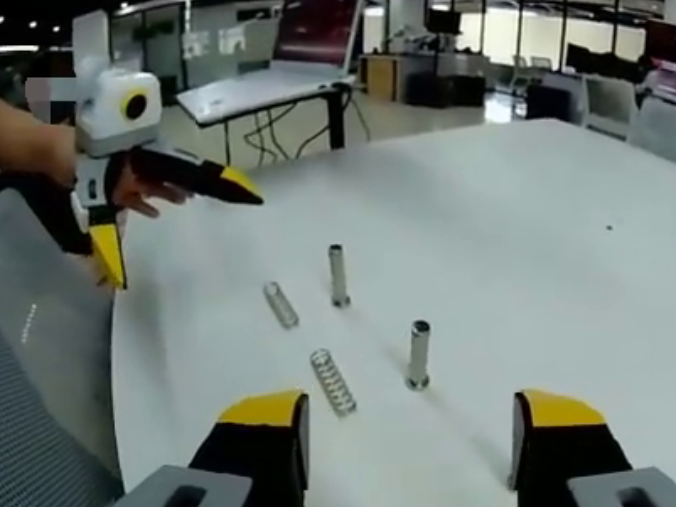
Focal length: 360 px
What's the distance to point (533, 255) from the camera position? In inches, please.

13.9 in

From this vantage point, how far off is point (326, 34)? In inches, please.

21.3 in

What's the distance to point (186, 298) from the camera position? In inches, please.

13.3 in

